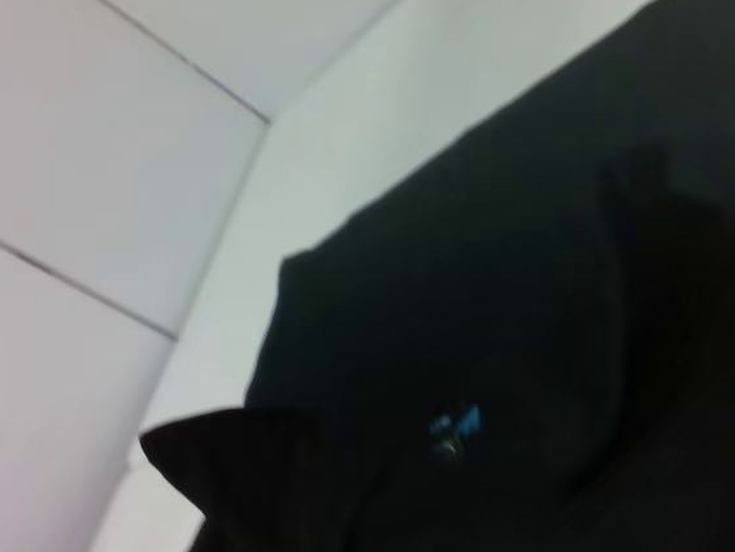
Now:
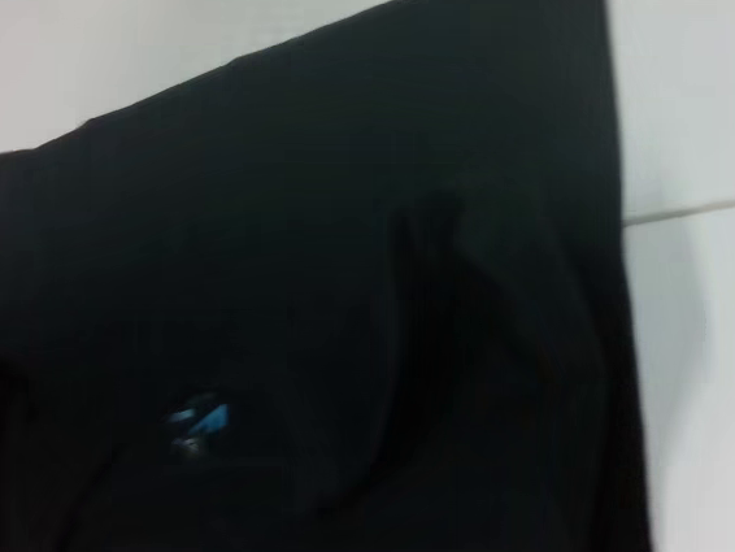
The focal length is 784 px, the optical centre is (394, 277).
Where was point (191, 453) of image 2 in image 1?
[450, 456]
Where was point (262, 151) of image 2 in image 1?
[490, 192]
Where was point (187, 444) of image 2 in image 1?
[446, 448]
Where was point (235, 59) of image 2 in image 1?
[462, 130]
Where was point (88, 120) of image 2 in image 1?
[350, 214]
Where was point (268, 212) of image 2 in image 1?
[499, 239]
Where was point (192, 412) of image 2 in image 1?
[449, 419]
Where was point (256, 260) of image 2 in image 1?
[492, 281]
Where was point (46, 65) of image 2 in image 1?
[316, 186]
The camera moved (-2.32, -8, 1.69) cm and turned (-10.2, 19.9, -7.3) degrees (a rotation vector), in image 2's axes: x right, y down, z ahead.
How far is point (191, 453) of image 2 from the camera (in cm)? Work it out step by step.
Match in image 1: (450, 456)
Lens distortion: small
With the camera's turn undone = (450, 456) rotated by (10.2, -19.9, 7.3) degrees = (159, 305)
Parallax in y = 305 - 453 = -148 px
Pixels from centre = 305 - 277 = 28 px
Depth = (focal length × move down - pixels from centre × move ahead) / parallax = (784 × (-8) - 28 × 1.69) / (-148) = (-6272 - 47.32) / (-148) = -6319.32 / (-148) = 42.7 cm
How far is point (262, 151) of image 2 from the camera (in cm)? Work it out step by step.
Match in image 1: (490, 192)
Lens distortion: small
With the camera's turn undone = (490, 192) rotated by (10.2, -19.9, 7.3) degrees = (233, 39)
Parallax in y = 39 - 151 = -112 px
Pixels from centre = 39 - 277 = -238 px
Depth = (focal length × move down - pixels from centre × move ahead) / parallax = (784 × (-8) - (-238) × 1.69) / (-112) = (-6272 - (-402.22)) / (-112) = -5869.78 / (-112) = 52.4 cm
